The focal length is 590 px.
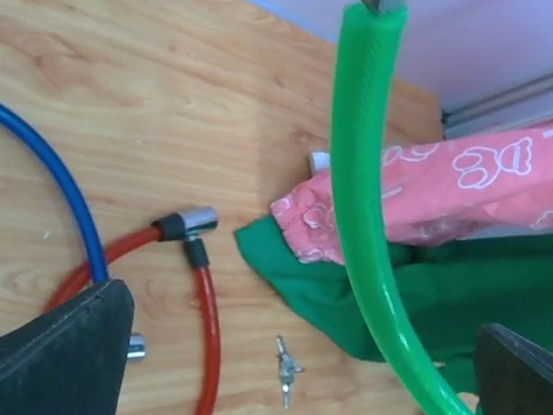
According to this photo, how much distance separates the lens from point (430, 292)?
70.5 cm

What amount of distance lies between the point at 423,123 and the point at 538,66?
0.627 feet

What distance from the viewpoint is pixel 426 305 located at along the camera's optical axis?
2.293ft

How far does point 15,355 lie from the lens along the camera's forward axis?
94mm

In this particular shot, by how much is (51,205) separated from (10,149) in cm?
4.9

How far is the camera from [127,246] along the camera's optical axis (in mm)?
484

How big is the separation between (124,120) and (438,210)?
0.952ft

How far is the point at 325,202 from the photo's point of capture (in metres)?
0.588

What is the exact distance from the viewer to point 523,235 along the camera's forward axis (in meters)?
0.703

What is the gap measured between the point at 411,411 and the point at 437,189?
1.129ft

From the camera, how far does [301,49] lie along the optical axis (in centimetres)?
74.9

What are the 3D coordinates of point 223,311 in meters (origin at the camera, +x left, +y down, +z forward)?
(0.050, 0.098, 0.550)

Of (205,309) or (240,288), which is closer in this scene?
(205,309)

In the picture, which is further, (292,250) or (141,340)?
(292,250)

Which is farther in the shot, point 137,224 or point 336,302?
point 336,302

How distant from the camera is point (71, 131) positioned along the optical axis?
19.18 inches

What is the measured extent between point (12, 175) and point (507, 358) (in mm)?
411

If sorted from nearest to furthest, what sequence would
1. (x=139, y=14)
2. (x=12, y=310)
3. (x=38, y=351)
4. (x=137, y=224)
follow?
1. (x=38, y=351)
2. (x=12, y=310)
3. (x=137, y=224)
4. (x=139, y=14)

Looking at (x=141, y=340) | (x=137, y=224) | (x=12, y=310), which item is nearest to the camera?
(x=12, y=310)

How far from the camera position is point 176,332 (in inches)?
19.96

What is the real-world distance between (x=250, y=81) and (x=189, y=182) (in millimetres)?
162

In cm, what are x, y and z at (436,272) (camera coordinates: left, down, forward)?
(-19.6, 8.0, 71.0)

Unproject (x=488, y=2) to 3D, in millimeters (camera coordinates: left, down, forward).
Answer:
(-264, -254, 741)
